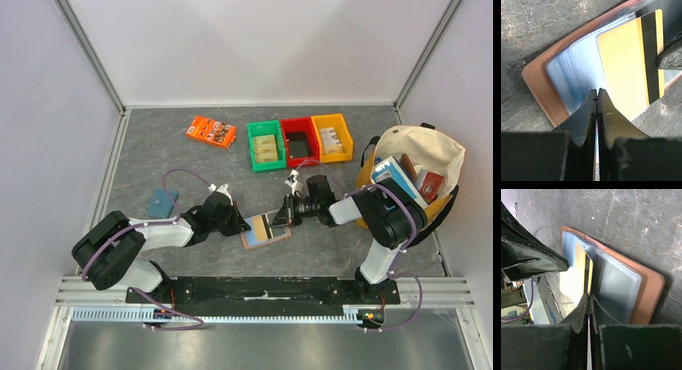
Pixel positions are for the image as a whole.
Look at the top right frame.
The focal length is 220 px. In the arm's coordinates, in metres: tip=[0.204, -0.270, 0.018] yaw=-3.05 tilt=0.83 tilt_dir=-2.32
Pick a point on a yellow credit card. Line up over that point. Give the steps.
Yellow credit card: pixel (627, 64)
Where the gripper would land: (586, 89)
Offset right in the image: about 0.028 m
Offset up in the image: about 0.018 m
Image right, in the arm's axes = (cos(yaw), sin(yaw)) = (cos(-3.05), sin(-3.05)) = (-0.996, -0.091)
Image up, in the arm's axes = (-sin(yaw), cos(yaw)) = (0.091, -0.996)
Move = offset right * image right + offset up * image up = 0.028 * (-0.996, -0.091) + 0.018 * (0.091, -0.996) = (-0.026, -0.020) m
Target = tip + move = (0.204, -0.270) + (-0.026, -0.020) = (0.178, -0.290) m
Distance to move = sqrt((-0.026)^2 + (-0.020)^2) = 0.033 m
Lined up already (within 0.02 m)? 0.033 >= 0.02, so no
